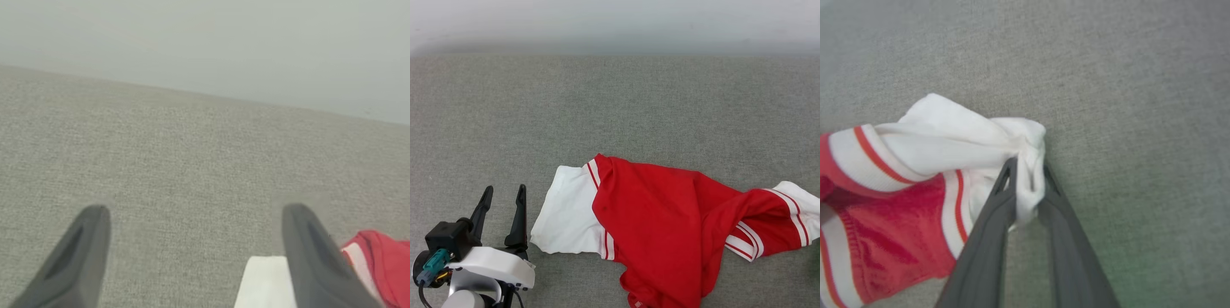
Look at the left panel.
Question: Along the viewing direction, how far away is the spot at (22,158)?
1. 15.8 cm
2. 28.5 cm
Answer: 2

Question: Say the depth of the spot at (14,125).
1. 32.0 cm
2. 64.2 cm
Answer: 1

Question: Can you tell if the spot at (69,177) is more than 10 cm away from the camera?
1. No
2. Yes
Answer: 2

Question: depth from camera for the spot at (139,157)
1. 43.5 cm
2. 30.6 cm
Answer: 2

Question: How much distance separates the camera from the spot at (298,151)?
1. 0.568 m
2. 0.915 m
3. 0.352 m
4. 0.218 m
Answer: 3

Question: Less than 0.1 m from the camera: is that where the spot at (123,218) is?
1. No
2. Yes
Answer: 1

